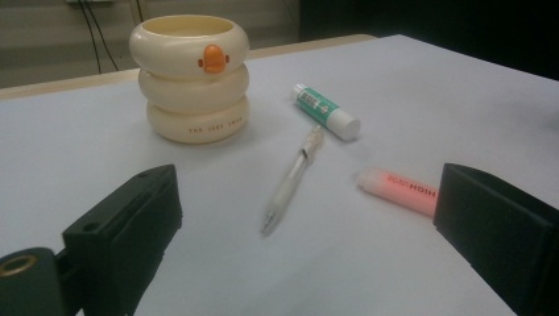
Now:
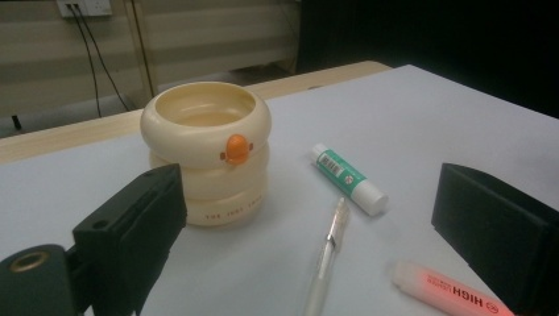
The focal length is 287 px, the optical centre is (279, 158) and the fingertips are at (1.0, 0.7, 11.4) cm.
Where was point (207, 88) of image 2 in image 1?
[192, 21]
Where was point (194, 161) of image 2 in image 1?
[175, 70]
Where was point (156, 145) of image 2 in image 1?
[144, 60]
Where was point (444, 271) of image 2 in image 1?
[405, 175]
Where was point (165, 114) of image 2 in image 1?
[151, 30]
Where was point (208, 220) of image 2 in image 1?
[191, 134]
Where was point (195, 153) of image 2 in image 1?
[176, 60]
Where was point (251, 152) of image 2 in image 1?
[227, 64]
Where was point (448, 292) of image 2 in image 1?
[405, 187]
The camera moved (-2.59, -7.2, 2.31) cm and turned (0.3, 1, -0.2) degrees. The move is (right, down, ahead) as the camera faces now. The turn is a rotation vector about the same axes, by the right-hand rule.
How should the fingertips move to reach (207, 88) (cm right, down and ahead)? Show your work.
Match in image 1: (192, 21)
Lens distortion: small
Corrected for the turn = (192, 21) rotated by (-0.3, -1, 0.2) degrees = (187, 22)
Parallax in y = 22 - 88 = -66 px
Pixels from centre = 22 - 158 = -136 px
Depth = (focal length × move down - pixels from centre × move ahead) / parallax = (287 × (-7.2) - (-136) × 2.31) / (-66) = (-2066.4 - (-314.16)) / (-66) = -1752.24 / (-66) = 26.5 cm
Right of the camera = (x - centre x) × depth / focal length = (207 - 279) × 26.5 / 287 = -6.6 cm
Down from the camera = (y - centre y) × depth / focal length = (88 - 158) × 26.5 / 287 = -6.5 cm
From the fingertips = (right, down, depth) - fingertips = (-6.6, -6.5, 26.5) - (1.0, 0.7, 11.4) = (-7.6, -7.2, 15.1) cm
Between the fingers? no
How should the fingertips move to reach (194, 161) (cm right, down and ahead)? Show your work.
Match in image 1: (175, 70)
Lens distortion: small
Corrected for the turn = (175, 70) rotated by (-0.3, -1, 0.2) degrees = (170, 71)
Parallax in y = 71 - 161 = -90 px
Pixels from centre = 71 - 158 = -87 px
Depth = (focal length × move down - pixels from centre × move ahead) / parallax = (287 × (-7.2) - (-87) × 2.31) / (-90) = (-2066.4 - (-200.97)) / (-90) = -1865.43 / (-90) = 20.7 cm
Right of the camera = (x - centre x) × depth / focal length = (194 - 279) × 20.7 / 287 = -6.1 cm
Down from the camera = (y - centre y) × depth / focal length = (161 - 158) × 20.7 / 287 = 0.2 cm
From the fingertips = (right, down, depth) - fingertips = (-6.1, 0.2, 20.7) - (1.0, 0.7, 11.4) = (-7.1, -0.5, 9.3) cm
Between the fingers? no
